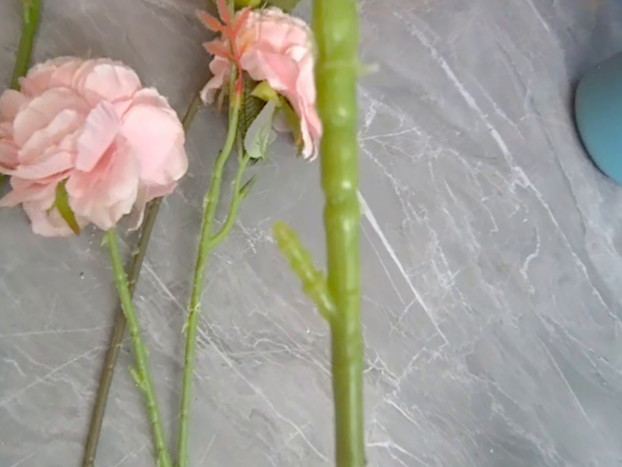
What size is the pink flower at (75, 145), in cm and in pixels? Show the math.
Physical size ≈ 6.6 cm
Edge pixels: (11, 184), (160, 94)
Size in the image = √((160 − 11)² + (184 − 94)²) = 174 px
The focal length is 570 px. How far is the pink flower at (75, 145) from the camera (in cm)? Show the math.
Depth = focal length × physical size ÷ size in the image = 570 × 6.6 ÷ 174 = 21.6 cm
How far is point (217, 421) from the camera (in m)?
0.266
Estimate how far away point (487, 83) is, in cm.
41.0
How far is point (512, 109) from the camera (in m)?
0.418
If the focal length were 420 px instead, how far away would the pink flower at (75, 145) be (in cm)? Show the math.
Depth = focal length × physical size ÷ size in the image = 420 × 6.6 ÷ 174 = 15.9 cm
